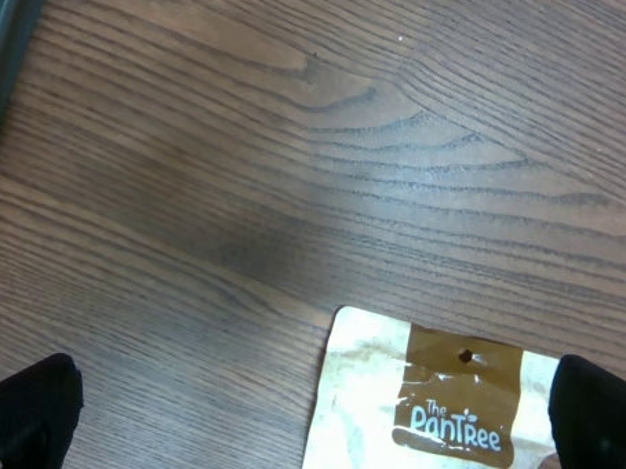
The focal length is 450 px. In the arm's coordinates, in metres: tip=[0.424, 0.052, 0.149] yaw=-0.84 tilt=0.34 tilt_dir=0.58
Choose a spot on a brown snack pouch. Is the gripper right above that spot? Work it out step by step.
Brown snack pouch: pixel (435, 395)
Spot straight below the gripper: (293, 249)
Error right in the image ≈ 0.083 m
Error up in the image ≈ -0.088 m
Image right, in the arm's axes = (cos(yaw), sin(yaw)) = (cos(-0.84), sin(-0.84)) = (0.667, -0.745)
Image up, in the arm's axes = (-sin(yaw), cos(yaw)) = (0.745, 0.667)
Move = error right × image right + error up × image up = 0.083 × (0.667, -0.745) + (-0.088) × (0.745, 0.667) = (-0.010, -0.121) m
Target = tip + move = (0.424, 0.052) + (-0.010, -0.121) = (0.414, -0.069) m
Length of the move = √((-0.010)² + (-0.121)²) = 0.121 m
Lined up (within 0.02 m)? 0.121 ≥ 0.02, so no
